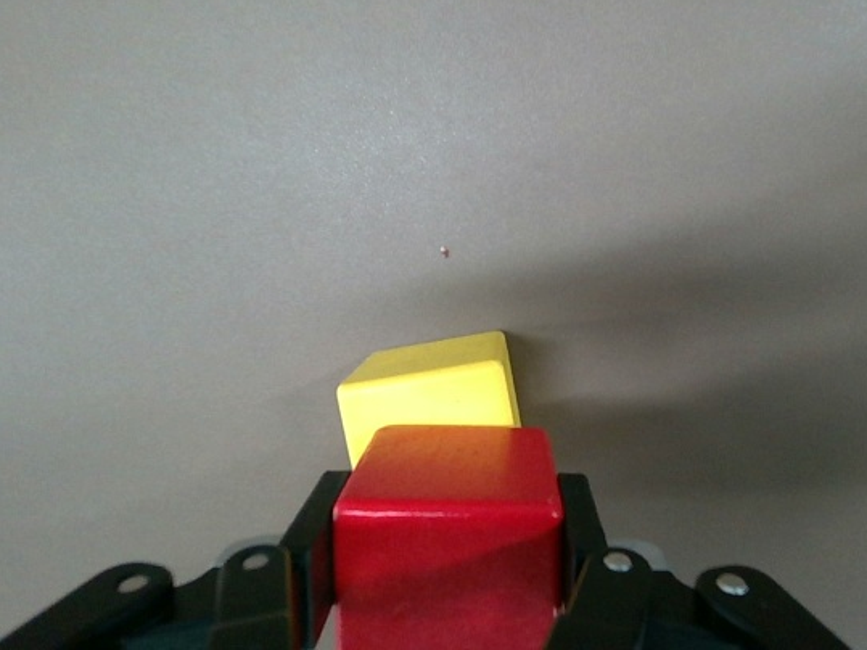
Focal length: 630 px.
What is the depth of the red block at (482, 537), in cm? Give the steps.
Real size ≈ 5.0 cm
Endpoints: (332, 537), (571, 537)
Apparent size = 571 - 332 = 239 px
Distance = focal length · real size / apparent size = 630 · 5.0 / 239 = 13.2 cm
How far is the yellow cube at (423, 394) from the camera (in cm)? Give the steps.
Real size ≈ 5.1 cm
Endpoints: (339, 416), (512, 372)
Apparent size = √((512 - 339)² + (416 - 372)²) = 179 px
Distance = focal length · real size / apparent size = 630 · 5.1 / 179 = 17.9 cm
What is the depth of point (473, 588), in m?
0.13
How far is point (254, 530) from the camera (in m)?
0.24
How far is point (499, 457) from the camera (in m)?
0.15
